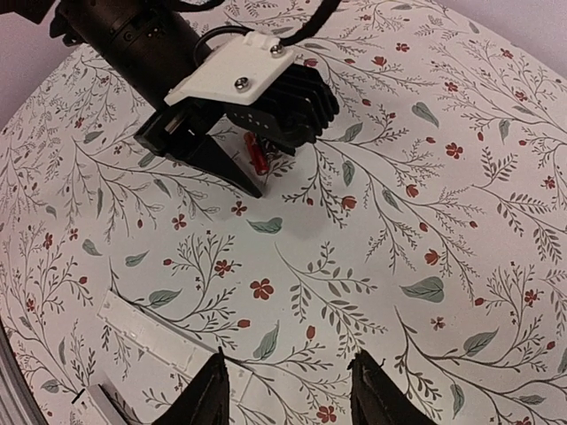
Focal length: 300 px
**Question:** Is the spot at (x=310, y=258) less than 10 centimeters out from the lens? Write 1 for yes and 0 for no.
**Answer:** 0

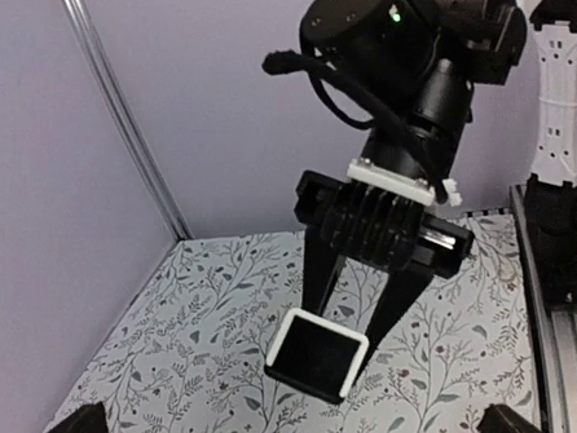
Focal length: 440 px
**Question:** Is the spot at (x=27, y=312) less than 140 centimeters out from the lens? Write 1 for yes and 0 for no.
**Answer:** 1

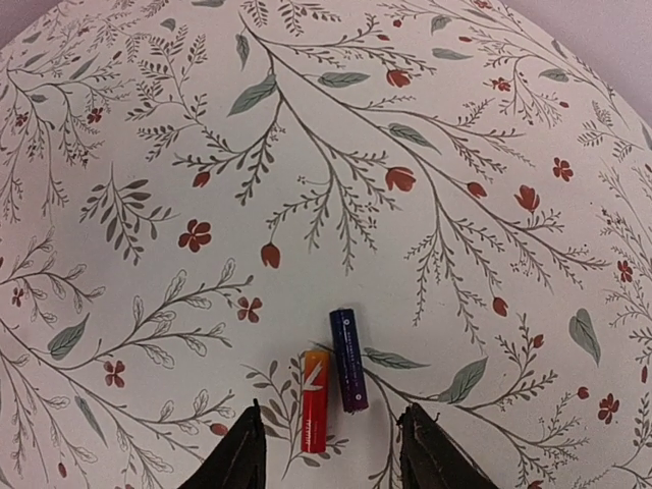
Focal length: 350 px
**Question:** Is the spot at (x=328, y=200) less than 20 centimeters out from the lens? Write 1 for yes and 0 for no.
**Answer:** 1

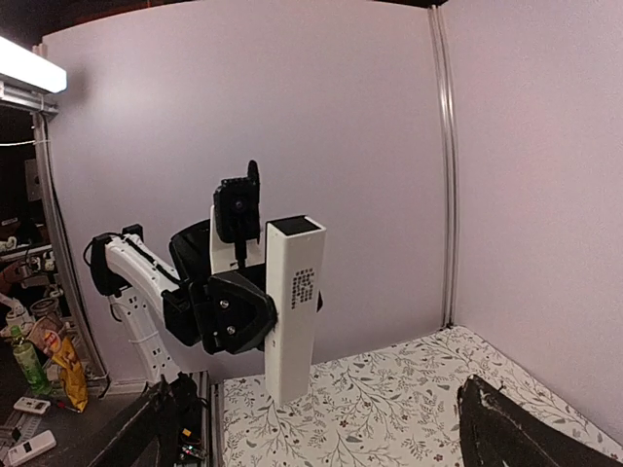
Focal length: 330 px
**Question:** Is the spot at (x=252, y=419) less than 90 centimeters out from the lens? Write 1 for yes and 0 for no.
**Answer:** 1

